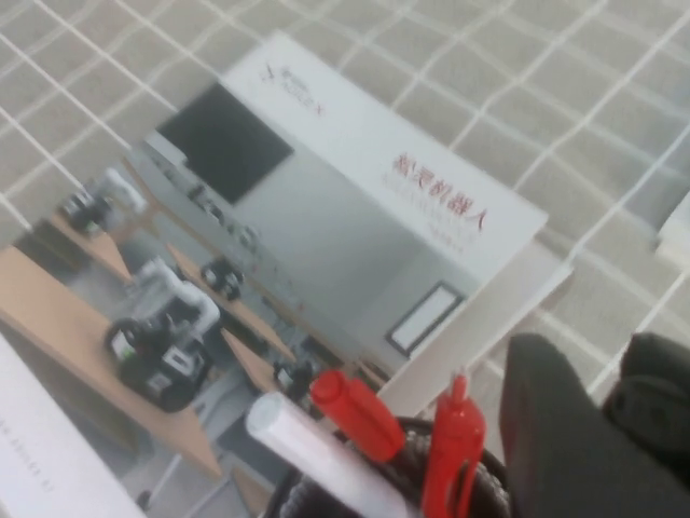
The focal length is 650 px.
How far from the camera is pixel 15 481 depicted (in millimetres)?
314

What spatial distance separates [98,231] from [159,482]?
0.145 metres

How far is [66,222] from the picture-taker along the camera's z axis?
0.374 meters

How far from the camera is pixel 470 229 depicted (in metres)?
0.345

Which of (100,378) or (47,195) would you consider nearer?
(100,378)

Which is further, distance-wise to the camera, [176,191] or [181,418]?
[176,191]

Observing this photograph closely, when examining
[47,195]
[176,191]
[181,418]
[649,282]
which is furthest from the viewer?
[47,195]

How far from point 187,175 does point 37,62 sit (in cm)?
18.1

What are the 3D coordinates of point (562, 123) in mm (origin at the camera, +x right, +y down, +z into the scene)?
(135, -86, 393)

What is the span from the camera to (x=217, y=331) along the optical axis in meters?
0.335

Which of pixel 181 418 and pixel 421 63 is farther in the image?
pixel 421 63

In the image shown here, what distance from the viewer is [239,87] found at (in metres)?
0.404

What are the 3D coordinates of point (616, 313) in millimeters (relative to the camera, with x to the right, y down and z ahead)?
(144, 24, 339)

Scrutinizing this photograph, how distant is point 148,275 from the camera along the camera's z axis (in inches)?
13.90

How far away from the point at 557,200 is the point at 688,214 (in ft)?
0.215

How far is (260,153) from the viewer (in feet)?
1.250

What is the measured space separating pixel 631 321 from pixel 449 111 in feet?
0.535

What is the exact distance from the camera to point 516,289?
345 millimetres

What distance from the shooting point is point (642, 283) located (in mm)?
345

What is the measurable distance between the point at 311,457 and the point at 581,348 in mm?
189

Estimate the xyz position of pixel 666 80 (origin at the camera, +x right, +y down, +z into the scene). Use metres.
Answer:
(0.203, -0.115, 0.404)

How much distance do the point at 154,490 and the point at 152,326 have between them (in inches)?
3.22

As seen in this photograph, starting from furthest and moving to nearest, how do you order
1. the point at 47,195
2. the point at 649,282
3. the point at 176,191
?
the point at 47,195
the point at 176,191
the point at 649,282
